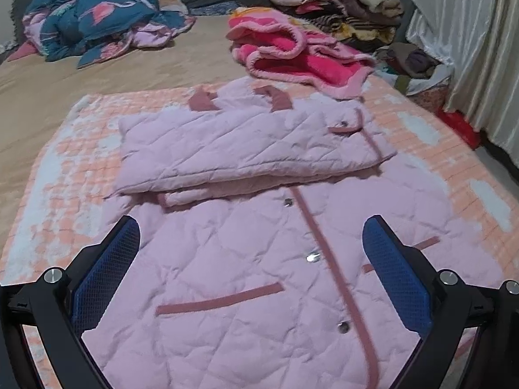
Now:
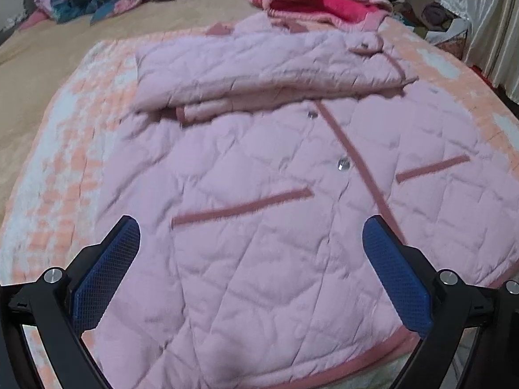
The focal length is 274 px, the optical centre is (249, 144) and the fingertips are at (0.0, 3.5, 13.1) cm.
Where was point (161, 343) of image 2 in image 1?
out of view
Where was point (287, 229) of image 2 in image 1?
[258, 323]
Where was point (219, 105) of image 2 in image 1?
[199, 193]
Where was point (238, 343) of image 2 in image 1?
out of view
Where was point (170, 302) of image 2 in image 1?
[157, 377]
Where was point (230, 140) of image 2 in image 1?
[209, 230]
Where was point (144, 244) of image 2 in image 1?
[132, 328]
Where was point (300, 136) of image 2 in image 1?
[275, 229]
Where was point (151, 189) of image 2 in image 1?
[136, 276]
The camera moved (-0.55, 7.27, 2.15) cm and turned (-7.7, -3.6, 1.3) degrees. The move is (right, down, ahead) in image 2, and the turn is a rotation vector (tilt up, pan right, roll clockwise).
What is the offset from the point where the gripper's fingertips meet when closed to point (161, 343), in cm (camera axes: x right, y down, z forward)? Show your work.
Match in image 1: out of view, so can't triangulate
Depth by eye ≈ 17.4 cm
Right of the camera ≈ -7.3 cm
Down from the camera ≈ 16.5 cm
Offset = (right, down, depth) − fingertips = (-7.3, 16.5, 17.4) − (0.0, 3.5, 13.1) = (-7.3, 13.0, 4.3) cm
Would the fingertips close on that exact spot? no
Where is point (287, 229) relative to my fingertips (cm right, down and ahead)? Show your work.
Match in image 1: (258, 323)
Lens distortion: too large to triangulate
Depth by eye ≈ 24.0 cm
Right of the camera ≈ 3.5 cm
Down from the camera ≈ 7.8 cm
Offset = (right, down, depth) − fingertips = (3.5, 7.8, 24.0) − (0.0, 3.5, 13.1) = (3.5, 4.3, 10.9) cm
Would the fingertips close on that exact spot? no
